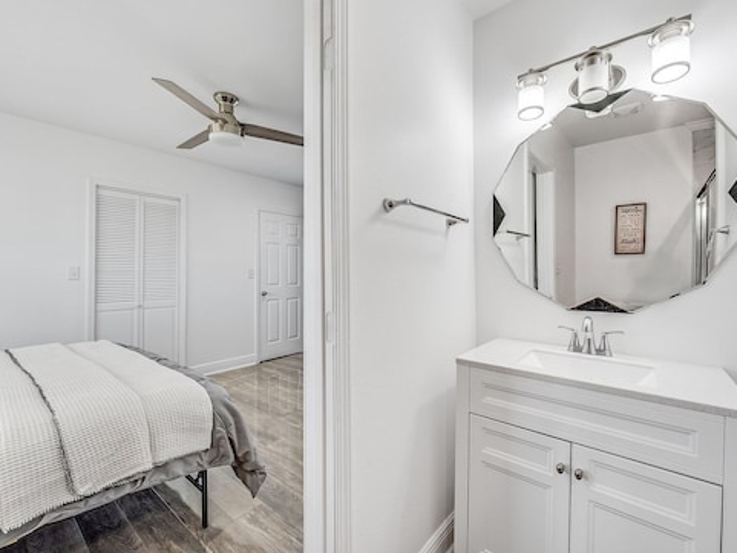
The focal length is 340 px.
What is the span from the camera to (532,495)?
3.69 ft

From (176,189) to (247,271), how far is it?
4.11 ft

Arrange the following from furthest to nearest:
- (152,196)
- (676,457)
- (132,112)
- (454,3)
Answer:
1. (152,196)
2. (132,112)
3. (454,3)
4. (676,457)

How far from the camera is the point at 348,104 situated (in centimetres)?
102

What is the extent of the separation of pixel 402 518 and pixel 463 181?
148cm

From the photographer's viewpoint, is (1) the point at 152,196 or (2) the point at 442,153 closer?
(2) the point at 442,153

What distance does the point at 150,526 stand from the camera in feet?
5.64

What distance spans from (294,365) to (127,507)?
2.76 metres

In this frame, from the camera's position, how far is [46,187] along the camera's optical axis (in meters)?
3.13

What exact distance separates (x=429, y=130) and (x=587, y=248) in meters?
0.87

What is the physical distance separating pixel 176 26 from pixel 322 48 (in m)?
1.40

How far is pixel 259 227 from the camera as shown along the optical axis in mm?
4657

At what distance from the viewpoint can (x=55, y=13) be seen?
1793 millimetres

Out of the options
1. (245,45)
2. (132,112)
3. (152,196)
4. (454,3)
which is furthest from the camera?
(152,196)

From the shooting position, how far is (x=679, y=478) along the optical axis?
0.88 m

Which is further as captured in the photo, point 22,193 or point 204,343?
point 204,343

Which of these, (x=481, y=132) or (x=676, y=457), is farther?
(x=481, y=132)

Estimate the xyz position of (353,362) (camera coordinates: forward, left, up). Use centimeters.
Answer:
(104, 4, -26)

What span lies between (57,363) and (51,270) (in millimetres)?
1578

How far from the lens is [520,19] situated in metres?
1.60

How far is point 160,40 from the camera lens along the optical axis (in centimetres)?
198

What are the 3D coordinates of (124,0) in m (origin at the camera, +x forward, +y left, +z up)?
(1.70, 1.17, 1.34)

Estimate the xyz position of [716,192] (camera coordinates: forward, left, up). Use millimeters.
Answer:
(1178, -1282, 310)
